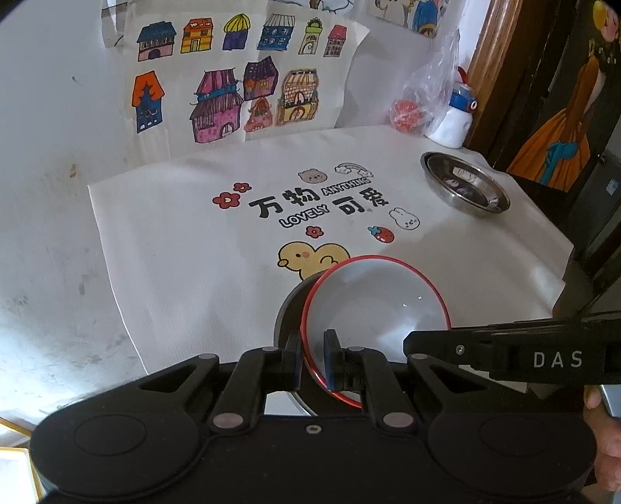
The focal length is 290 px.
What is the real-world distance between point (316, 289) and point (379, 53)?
53.7 centimetres

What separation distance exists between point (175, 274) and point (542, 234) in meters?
0.619

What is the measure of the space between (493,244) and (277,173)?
33.2 centimetres

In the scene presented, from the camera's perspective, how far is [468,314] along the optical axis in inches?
11.05

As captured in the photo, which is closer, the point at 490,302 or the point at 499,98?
the point at 490,302

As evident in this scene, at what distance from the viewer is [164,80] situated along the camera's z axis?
280 millimetres

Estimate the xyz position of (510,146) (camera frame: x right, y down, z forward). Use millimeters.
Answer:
(686, -417, 766)

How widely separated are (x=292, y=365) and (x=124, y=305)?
18.9cm

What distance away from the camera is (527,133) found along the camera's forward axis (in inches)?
28.59

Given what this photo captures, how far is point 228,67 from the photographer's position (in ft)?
1.051

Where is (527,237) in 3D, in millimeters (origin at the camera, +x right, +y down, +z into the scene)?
(387, -54, 416)

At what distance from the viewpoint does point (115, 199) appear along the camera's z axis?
292 mm

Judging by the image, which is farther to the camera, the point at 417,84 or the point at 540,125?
the point at 540,125

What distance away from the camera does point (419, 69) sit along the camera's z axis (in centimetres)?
48.7

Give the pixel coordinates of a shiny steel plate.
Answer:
(463,188)

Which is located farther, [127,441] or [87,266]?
[87,266]

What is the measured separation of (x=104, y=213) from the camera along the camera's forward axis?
0.905 ft

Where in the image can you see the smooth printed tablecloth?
[186,248]

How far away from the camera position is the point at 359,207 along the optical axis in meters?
0.365
